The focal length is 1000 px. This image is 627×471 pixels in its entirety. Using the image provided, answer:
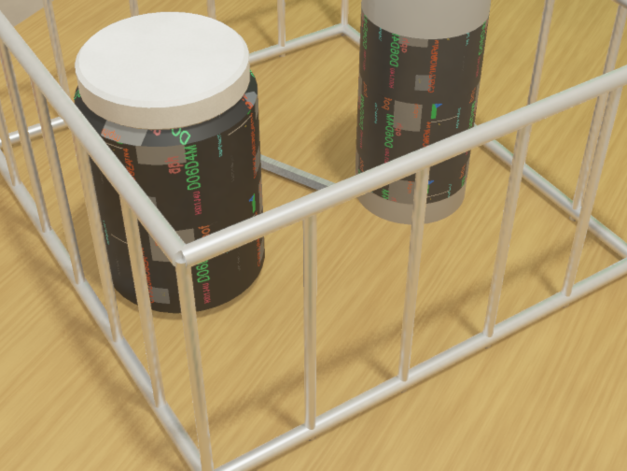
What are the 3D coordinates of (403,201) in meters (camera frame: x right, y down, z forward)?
(0.049, -0.019, 0.547)

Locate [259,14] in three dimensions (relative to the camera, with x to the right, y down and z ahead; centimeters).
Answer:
(-3.9, -16.1, 72.8)

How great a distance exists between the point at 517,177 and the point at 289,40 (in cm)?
30.6

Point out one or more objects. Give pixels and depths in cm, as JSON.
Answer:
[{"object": "jar", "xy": [176, 146], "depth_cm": 43.0}]

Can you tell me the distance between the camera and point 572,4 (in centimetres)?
73.9

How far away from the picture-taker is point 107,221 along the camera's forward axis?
475 mm

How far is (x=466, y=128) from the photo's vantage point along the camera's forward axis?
0.528 m

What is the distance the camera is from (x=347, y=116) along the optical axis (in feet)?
2.081

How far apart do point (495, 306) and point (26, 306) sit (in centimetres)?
23.6

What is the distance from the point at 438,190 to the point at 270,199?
9.8 cm

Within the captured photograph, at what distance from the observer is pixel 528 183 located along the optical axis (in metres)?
0.585

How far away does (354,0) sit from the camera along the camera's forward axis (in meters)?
0.743

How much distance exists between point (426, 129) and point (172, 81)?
0.146m

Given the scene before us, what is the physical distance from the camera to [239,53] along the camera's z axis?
1.467 feet

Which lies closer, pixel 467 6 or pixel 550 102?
pixel 550 102

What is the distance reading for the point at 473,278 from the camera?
20.72 inches

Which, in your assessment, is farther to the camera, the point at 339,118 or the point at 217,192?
the point at 339,118

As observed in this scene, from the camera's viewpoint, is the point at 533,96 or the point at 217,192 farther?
the point at 533,96
